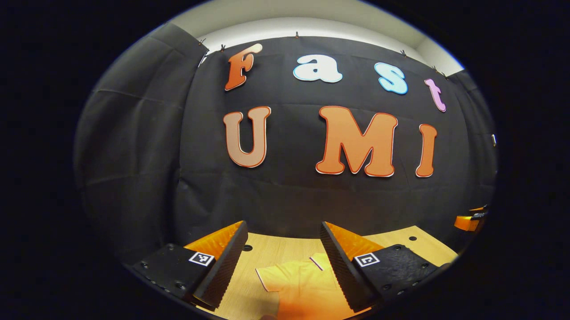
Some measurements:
i need the depth for the spot at [379, 172]
Answer in a sentence.
Relative to the camera, the spot at [379, 172] sits at a depth of 428 millimetres.
please estimate depth for the spot at [231, 79]
Answer in a sentence.
The spot at [231, 79] sits 516 millimetres from the camera.
What is the depth value of the spot at [218, 122]? Answer in a sentence.
The depth of the spot at [218, 122] is 557 millimetres.
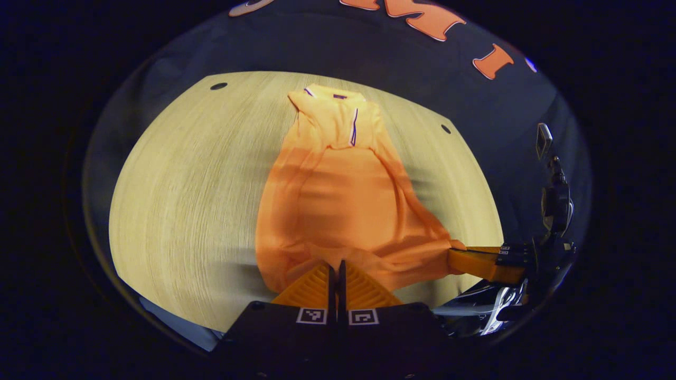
i need the depth for the spot at [323, 114]
Answer in a sentence.
Relative to the camera, the spot at [323, 114] sits at a depth of 311 millimetres.
please estimate depth for the spot at [303, 291]
Answer in a sentence.
The spot at [303, 291] sits 90 millimetres from the camera.
What is the depth value of the spot at [387, 121]? Answer in a sentence.
The depth of the spot at [387, 121] is 369 millimetres.
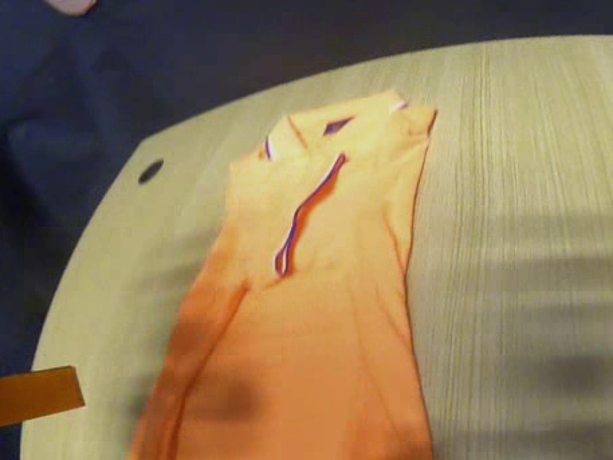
i need the depth for the spot at [408, 0]
Answer in a sentence.
Relative to the camera, the spot at [408, 0] sits at a depth of 495 millimetres.
please estimate depth for the spot at [467, 283]
Answer in a sentence.
The spot at [467, 283] sits 278 millimetres from the camera.
What is the depth value of the spot at [555, 132]? Answer in a sentence.
The depth of the spot at [555, 132] is 338 millimetres.
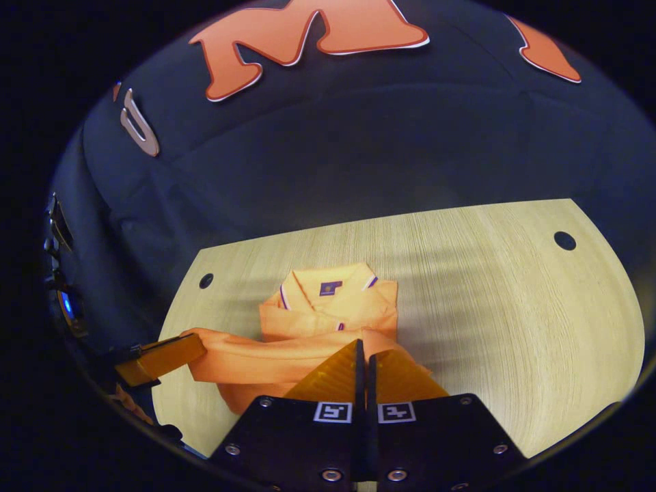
i need the depth for the spot at [359, 339]
Answer in a sentence.
Relative to the camera, the spot at [359, 339] sits at a depth of 140 millimetres.
please estimate depth for the spot at [396, 96]
Answer in a sentence.
The spot at [396, 96] sits 237 millimetres from the camera.
What is the depth value of the spot at [203, 249]? Answer in a sentence.
The depth of the spot at [203, 249] is 681 millimetres.
